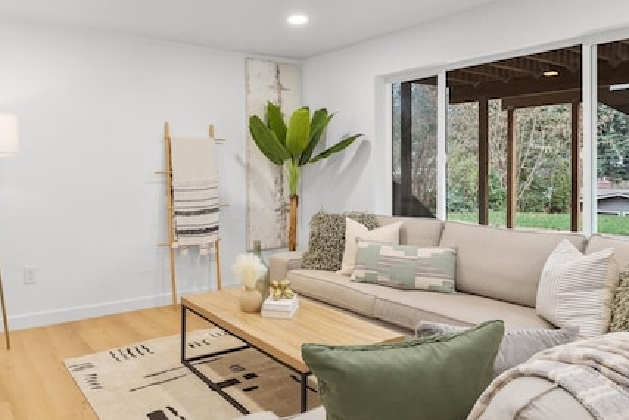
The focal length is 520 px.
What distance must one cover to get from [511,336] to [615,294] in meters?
1.48

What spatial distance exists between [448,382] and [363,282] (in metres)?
2.43

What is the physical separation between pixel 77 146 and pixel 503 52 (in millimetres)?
3294

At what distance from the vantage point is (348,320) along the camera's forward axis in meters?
2.76

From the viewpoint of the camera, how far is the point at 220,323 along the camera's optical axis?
274 centimetres

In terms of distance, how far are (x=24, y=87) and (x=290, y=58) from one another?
8.56 ft

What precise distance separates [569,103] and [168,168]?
3.12 m

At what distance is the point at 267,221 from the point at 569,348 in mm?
4319

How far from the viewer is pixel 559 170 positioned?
3743 millimetres

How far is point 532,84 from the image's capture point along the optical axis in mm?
3835

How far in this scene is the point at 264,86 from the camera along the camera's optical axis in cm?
507

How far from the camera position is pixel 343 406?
1.10 m

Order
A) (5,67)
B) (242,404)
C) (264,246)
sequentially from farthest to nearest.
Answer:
(264,246) → (5,67) → (242,404)

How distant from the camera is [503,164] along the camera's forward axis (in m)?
4.06

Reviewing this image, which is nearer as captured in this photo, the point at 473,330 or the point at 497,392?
the point at 497,392

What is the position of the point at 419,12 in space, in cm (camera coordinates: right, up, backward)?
(77, 147, -386)

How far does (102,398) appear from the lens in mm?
2716

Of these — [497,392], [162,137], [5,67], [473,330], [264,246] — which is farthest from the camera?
[264,246]

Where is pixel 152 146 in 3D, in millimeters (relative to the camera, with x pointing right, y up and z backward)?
(-1419, 554, -4373)

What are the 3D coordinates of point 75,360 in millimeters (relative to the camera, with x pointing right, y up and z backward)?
(-1525, -957, -3231)

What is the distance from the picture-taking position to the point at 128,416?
8.35 feet

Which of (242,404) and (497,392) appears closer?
(497,392)

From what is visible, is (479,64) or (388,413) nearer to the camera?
(388,413)
